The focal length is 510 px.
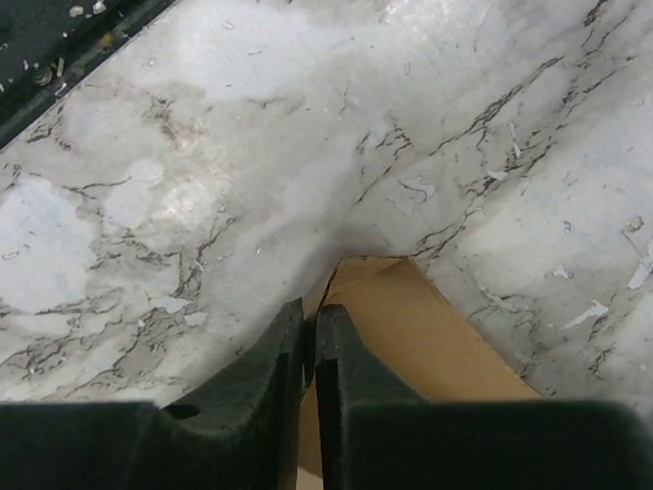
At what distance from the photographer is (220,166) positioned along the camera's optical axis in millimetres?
162

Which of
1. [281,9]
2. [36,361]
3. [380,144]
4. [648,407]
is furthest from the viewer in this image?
[648,407]

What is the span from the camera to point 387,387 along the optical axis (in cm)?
8.4

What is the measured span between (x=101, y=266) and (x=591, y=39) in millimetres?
174

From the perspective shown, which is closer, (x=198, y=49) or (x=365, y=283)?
(x=198, y=49)

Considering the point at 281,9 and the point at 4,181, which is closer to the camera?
the point at 281,9

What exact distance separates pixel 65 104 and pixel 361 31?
0.089m

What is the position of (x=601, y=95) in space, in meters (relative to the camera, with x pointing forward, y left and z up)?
(0.156, -0.086, 0.047)

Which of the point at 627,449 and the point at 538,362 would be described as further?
the point at 538,362

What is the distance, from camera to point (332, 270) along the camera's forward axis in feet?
0.596

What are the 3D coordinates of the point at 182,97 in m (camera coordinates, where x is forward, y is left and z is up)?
(0.151, 0.042, 0.043)

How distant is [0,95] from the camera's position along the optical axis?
0.150 meters

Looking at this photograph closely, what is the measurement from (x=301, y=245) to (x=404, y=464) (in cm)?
14.8

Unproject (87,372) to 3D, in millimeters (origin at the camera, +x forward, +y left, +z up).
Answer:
(201, 95, -51)

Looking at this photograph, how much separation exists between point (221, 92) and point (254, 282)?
0.221ft

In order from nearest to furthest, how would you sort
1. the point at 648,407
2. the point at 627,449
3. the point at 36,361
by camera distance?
1. the point at 627,449
2. the point at 36,361
3. the point at 648,407

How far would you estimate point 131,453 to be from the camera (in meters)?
0.032

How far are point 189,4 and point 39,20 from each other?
42 mm

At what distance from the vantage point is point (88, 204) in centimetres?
16.6

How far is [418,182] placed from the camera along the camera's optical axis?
0.168 metres

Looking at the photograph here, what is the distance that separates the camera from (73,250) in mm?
174

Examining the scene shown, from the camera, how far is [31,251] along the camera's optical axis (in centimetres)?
17.4

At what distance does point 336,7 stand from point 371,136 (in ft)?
0.127
